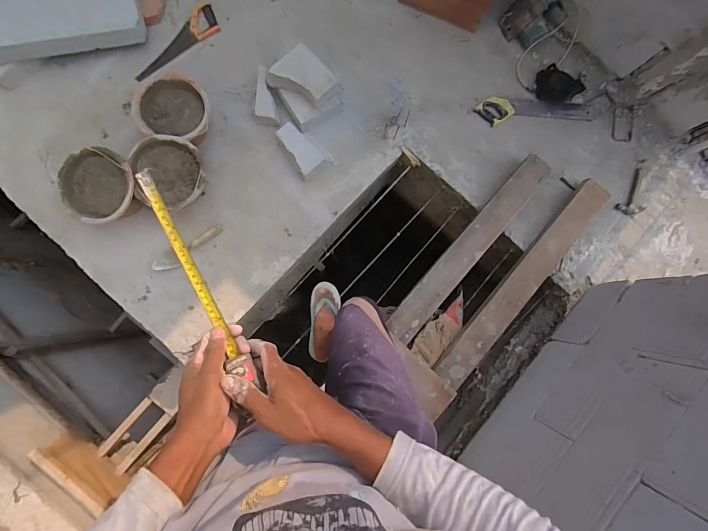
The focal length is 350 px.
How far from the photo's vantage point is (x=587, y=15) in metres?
1.404

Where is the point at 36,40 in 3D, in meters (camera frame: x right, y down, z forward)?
(-1.105, -0.784, 1.237)

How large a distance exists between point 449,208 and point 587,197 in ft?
1.733

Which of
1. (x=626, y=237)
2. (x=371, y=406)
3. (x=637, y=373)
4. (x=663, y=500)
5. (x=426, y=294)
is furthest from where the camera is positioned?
(x=626, y=237)

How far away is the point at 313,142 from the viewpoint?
53.78 inches

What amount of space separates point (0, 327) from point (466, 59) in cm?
276.6

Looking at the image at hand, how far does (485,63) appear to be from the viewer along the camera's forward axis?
58.77 inches

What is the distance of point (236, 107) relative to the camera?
4.702 ft

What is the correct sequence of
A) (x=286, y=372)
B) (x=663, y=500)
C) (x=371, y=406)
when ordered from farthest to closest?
(x=663, y=500), (x=371, y=406), (x=286, y=372)

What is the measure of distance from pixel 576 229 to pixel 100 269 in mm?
1877

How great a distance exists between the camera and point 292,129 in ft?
4.450

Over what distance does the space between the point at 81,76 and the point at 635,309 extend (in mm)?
2111

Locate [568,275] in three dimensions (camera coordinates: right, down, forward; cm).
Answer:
(88.5, 4.3, 146.8)

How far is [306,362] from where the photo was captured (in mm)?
1371

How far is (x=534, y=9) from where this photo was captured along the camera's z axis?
142.6 cm

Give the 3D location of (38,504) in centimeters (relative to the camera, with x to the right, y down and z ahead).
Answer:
(-114.9, 87.1, 129.3)

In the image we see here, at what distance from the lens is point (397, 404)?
1.845 feet

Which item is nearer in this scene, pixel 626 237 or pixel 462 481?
pixel 462 481

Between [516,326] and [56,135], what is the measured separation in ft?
6.432

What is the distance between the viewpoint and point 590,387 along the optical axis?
1.002 metres

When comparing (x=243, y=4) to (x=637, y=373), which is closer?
(x=637, y=373)

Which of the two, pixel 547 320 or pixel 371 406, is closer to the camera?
pixel 371 406

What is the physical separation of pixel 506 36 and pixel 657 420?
4.881 ft
